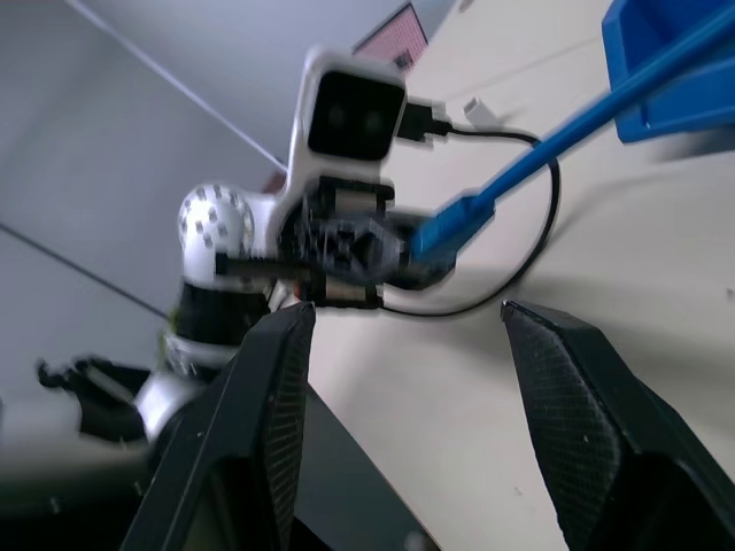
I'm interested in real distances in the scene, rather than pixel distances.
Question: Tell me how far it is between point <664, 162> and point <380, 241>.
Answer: Approx. 19.8 cm

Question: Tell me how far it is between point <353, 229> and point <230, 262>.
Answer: Approx. 5.6 cm

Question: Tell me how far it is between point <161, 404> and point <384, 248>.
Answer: Approx. 22.0 cm

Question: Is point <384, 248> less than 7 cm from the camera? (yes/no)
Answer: No

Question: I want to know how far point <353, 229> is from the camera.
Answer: Approx. 18.6 cm

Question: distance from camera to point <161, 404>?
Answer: Approx. 29.9 cm

